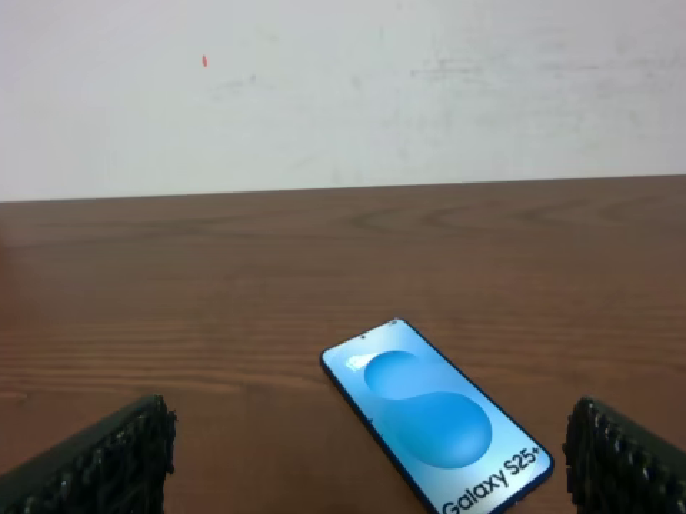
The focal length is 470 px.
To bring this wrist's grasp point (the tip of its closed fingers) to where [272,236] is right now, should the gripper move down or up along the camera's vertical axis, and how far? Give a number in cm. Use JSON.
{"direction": "up", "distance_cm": 5.7}

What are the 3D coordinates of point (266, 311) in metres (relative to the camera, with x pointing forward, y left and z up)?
(0.409, 0.066, -0.048)

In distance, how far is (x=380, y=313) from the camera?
0.392 metres

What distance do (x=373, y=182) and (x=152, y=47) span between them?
30.8cm

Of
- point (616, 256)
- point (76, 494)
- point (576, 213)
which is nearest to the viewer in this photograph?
point (76, 494)

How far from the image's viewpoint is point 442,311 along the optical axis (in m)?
0.386

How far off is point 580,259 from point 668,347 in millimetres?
127

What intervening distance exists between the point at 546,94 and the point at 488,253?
9.27 inches

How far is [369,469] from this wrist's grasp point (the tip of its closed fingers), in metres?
0.196

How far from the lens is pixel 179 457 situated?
29.0 cm

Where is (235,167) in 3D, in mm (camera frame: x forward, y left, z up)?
(623, 141, 118)

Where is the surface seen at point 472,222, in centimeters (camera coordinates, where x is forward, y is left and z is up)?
(51.5, -14.6, 3.9)

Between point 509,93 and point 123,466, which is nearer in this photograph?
point 123,466

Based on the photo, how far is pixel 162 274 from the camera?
18.71 inches

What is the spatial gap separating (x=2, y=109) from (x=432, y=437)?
2.146 feet

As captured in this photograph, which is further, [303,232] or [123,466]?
[303,232]

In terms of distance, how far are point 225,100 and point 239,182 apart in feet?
0.350

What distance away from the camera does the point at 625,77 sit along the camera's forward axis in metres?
0.529

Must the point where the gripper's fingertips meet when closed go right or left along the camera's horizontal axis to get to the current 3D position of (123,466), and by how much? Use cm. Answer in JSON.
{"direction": "left", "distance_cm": 4.2}

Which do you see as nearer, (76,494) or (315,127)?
(76,494)

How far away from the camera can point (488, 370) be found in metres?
0.325

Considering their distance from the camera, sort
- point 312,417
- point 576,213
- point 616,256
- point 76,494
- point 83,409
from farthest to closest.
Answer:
point 576,213, point 616,256, point 83,409, point 312,417, point 76,494

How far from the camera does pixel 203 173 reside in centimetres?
63.1

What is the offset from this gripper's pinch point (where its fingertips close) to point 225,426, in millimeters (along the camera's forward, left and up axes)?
(212, 82, -76)

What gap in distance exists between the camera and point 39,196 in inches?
26.21

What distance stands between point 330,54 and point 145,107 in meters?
0.242

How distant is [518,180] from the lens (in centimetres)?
60.2
